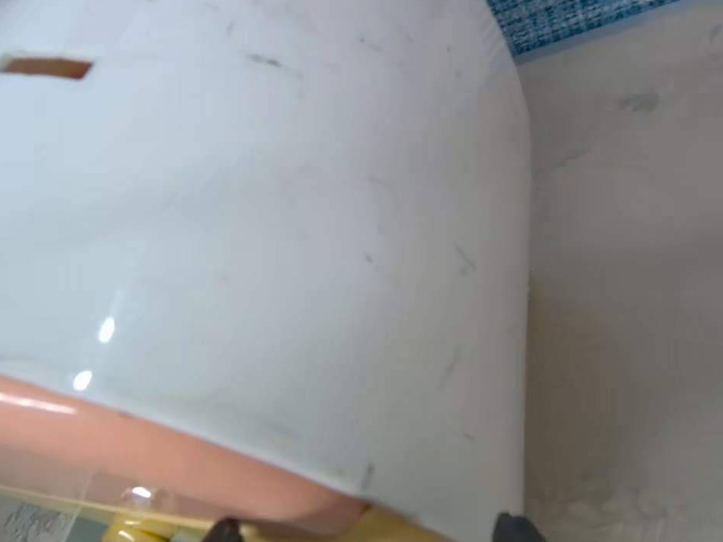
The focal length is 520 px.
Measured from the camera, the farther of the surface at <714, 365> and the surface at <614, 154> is the surface at <614, 154>.
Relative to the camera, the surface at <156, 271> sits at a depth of 0.10 m.
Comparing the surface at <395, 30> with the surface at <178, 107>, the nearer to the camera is the surface at <178, 107>.
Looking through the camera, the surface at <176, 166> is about 0.11 m away.
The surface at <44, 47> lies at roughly 0.12 m from the camera.
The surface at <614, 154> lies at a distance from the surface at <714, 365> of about 0.14 m.
